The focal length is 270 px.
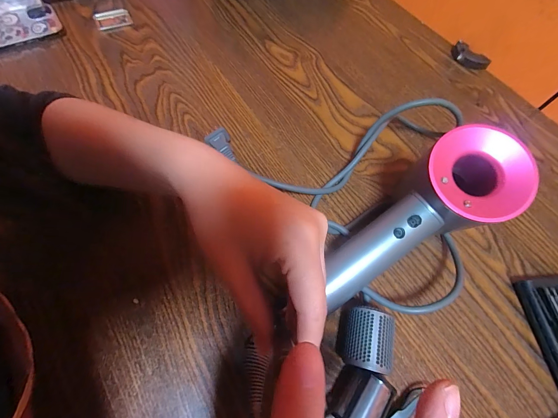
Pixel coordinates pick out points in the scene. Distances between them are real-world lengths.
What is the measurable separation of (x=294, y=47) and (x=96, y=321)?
0.433 metres

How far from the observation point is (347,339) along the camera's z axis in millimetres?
219

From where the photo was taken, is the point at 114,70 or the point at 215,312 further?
the point at 114,70

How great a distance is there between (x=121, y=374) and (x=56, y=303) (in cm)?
8.3

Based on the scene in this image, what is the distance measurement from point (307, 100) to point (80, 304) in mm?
342

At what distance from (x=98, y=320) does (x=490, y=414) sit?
341mm

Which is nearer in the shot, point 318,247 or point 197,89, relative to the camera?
point 318,247

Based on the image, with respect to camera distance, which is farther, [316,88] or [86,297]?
[316,88]

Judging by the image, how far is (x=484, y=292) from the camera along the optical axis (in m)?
0.269

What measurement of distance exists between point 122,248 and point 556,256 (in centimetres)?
44.5

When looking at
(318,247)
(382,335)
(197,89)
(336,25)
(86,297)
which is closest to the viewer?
(318,247)

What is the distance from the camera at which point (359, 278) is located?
0.223 metres

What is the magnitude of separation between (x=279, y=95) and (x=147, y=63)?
7.69 inches

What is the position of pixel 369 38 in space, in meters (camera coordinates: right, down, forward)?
(0.145, -0.275, 0.434)

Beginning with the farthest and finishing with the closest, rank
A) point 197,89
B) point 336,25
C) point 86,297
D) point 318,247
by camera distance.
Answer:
point 336,25, point 197,89, point 86,297, point 318,247

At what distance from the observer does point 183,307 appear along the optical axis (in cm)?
24.5

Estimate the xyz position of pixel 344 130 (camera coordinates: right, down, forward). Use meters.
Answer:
(0.085, -0.102, 0.350)

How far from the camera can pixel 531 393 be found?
0.231 metres

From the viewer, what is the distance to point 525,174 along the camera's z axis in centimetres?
19.5

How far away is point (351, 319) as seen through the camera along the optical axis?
0.225m

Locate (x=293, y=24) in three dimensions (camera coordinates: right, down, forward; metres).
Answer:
(0.024, -0.304, 0.446)

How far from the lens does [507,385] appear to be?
0.234 metres

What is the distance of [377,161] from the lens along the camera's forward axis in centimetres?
33.2
